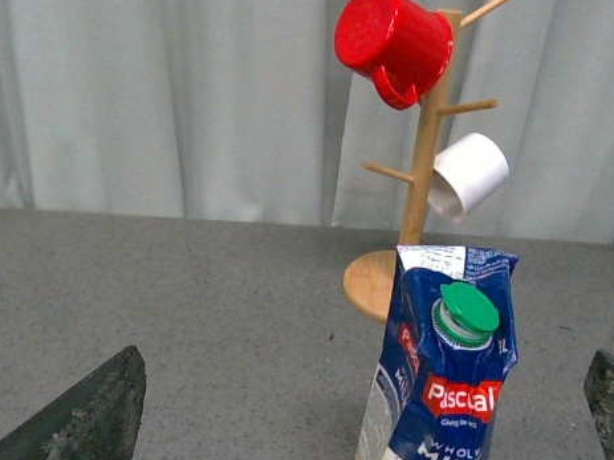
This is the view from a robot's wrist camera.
- gripper approach distance the cup at <470, 169>: 41.2 centimetres.
- the red mug at <394, 43> offset left or right of the gripper: Right: 5.1 centimetres.
- wrist cam up-down from the gripper's centerline to the red mug at <394, 43>: Up: 1.8 centimetres.
- lateral move to align with the cup at <470, 169>: Right: 14.3 centimetres.
